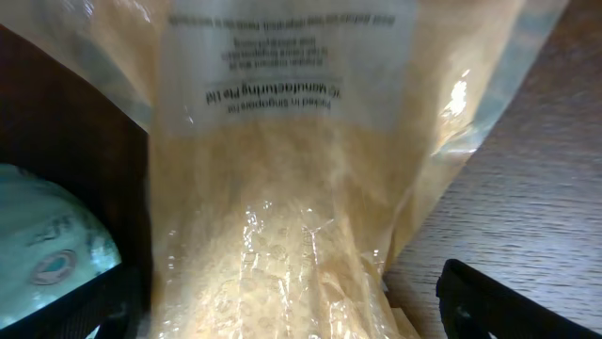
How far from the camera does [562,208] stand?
0.350ft

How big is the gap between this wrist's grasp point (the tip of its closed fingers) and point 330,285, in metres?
0.01

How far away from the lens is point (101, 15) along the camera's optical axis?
0.08 metres

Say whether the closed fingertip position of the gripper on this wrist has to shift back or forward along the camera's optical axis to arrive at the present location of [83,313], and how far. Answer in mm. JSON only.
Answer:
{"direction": "back", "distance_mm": 32}

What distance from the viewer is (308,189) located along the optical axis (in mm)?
93

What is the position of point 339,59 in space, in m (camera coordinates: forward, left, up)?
(0.083, -0.010, 0.030)

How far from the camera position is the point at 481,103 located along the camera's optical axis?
3.58 inches

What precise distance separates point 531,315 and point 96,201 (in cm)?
13.8

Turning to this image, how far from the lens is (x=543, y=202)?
107mm

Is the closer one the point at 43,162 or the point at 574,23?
the point at 574,23

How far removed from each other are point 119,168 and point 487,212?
5.25 inches

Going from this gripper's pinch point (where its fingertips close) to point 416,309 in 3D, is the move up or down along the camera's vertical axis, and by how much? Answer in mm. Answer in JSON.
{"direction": "down", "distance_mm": 24}

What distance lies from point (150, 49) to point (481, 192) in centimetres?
11.5

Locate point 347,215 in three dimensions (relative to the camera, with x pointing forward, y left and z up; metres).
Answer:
(0.096, -0.014, -0.014)

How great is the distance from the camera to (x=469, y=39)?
0.269 feet

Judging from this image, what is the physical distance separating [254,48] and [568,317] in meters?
0.16

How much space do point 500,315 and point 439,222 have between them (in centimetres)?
4.6

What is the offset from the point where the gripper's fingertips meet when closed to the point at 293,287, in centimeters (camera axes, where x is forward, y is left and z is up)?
(0.0, 0.2, -0.3)

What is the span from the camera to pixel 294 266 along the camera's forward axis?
95 mm

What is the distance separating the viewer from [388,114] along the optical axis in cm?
8.9

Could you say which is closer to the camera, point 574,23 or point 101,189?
point 574,23

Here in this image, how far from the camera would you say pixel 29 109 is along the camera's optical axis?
0.10 m

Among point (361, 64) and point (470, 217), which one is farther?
point (470, 217)

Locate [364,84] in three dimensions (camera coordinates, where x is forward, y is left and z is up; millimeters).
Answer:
(86, -18, 24)

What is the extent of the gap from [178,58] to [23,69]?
61 millimetres
